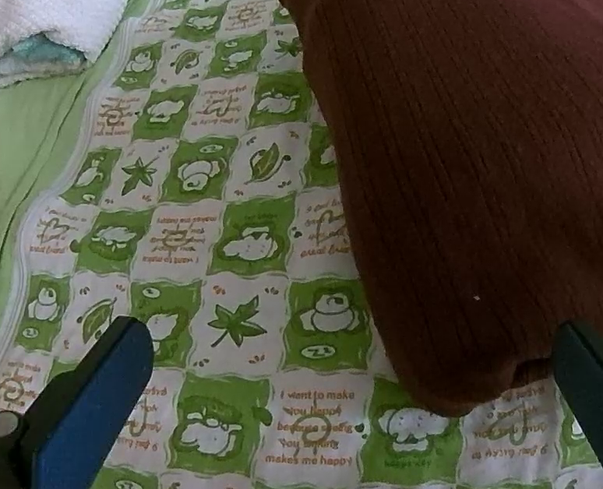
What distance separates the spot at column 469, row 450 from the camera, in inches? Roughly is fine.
Somewhere near 7 inches.

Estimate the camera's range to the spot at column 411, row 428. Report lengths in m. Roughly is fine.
It's about 0.18 meters away.

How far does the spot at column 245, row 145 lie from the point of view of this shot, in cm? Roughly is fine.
27 centimeters or so.

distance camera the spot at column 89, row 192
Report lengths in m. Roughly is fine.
I'd say 0.28 meters.

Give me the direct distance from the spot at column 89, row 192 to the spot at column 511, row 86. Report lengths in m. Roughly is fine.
Best guess: 0.24 meters.

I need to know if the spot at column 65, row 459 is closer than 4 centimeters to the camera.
Nope.

